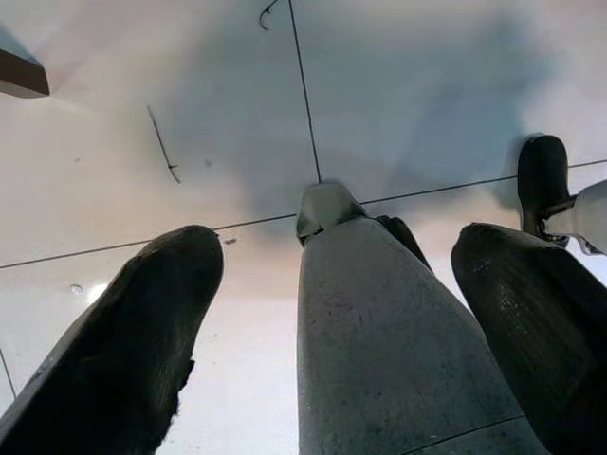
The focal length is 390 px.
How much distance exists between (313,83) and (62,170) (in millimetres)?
413

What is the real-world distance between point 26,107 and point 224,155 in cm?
31.3

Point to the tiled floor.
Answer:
(408, 85)

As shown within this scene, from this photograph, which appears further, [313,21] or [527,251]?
[313,21]

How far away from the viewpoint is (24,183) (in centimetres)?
59.9

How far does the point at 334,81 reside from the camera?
58.6 centimetres

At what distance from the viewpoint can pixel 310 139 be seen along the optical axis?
0.591 meters

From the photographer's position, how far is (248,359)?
62.6cm

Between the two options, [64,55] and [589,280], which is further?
[64,55]

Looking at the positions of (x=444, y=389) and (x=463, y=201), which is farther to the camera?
(x=463, y=201)

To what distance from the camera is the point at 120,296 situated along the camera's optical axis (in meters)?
0.069

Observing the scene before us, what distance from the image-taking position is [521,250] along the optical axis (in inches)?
3.15

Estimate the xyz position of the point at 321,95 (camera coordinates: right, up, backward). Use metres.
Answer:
(0.022, 0.200, -0.587)

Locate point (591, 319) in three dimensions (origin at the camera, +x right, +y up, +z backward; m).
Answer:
(0.046, -0.015, -0.062)

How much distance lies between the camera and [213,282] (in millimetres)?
98

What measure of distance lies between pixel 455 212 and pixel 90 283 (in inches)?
23.54

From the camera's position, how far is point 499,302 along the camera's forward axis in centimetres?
8.2

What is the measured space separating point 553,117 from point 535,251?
65.4 centimetres
